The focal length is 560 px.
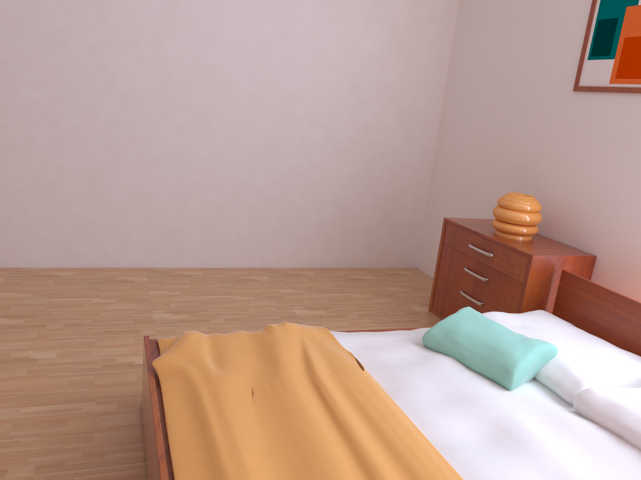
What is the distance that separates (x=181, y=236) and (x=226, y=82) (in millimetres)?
1085

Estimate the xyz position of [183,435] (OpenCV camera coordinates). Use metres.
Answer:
(-0.38, 0.54, 1.52)

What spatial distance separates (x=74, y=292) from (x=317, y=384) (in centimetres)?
201

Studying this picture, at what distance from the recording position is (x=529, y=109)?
3344 mm

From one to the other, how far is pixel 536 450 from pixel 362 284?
2386mm

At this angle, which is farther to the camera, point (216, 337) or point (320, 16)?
point (320, 16)

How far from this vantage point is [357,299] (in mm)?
3651

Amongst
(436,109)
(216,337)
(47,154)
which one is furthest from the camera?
(436,109)

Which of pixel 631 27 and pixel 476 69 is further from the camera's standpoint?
pixel 476 69

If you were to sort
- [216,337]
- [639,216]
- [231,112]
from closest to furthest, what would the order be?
[216,337] < [639,216] < [231,112]

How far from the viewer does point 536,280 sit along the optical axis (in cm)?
277

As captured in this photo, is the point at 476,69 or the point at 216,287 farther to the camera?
the point at 476,69

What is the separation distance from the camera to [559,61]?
10.3ft

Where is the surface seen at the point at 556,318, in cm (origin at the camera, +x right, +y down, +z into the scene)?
(109, 36, 257)

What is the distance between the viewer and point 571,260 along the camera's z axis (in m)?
2.81

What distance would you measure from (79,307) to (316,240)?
1.76 metres

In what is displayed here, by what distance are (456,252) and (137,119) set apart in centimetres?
216

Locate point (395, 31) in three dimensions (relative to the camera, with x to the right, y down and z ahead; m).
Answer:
(0.54, -1.49, 3.95)

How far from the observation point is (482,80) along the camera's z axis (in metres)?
3.78

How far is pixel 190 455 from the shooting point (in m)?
1.44

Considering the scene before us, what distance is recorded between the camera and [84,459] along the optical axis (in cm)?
185

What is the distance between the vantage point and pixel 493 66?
3.67 metres

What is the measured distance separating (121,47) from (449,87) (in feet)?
7.57
